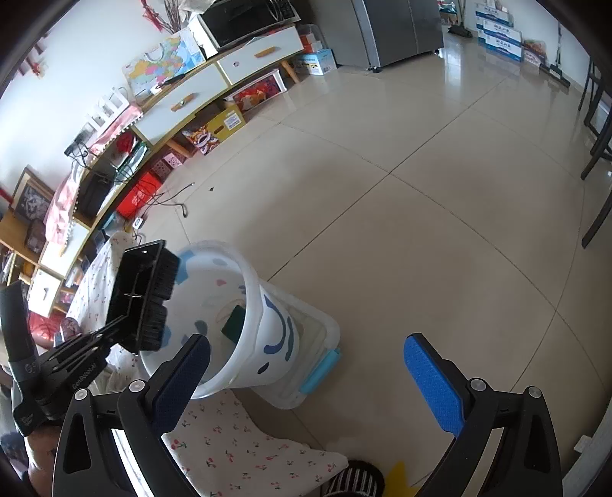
1. How far away from the viewer does pixel x=215, y=96 sit?
A: 525 millimeters
B: 851 millimeters
B
2. Would you say pixel x=411, y=328 sits under 800 millimeters away from the camera?
A: Yes
B: No
A
3. If you stretched a string from pixel x=411, y=328 straight to pixel x=430, y=419, how long would it be?
A: 343 millimeters
B: 583 millimeters
C: 202 millimeters
C
4. Tell me the distance between the camera and pixel x=248, y=225.
A: 445 millimeters
B: 678 millimeters
B
5. Does pixel x=466, y=386 lie beyond 100 millimeters of the camera?
A: Yes
B: No
B
6. Depth estimate for pixel x=142, y=370, please.
A: 218 millimeters
B: 123 millimeters
A
